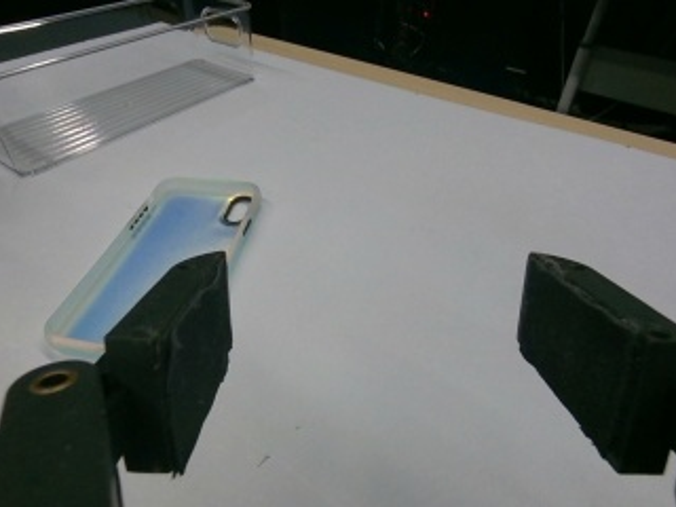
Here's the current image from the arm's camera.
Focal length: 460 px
the spot at (193, 353) or the tray at (91, 81) nearer to camera
Answer:
spot at (193, 353)
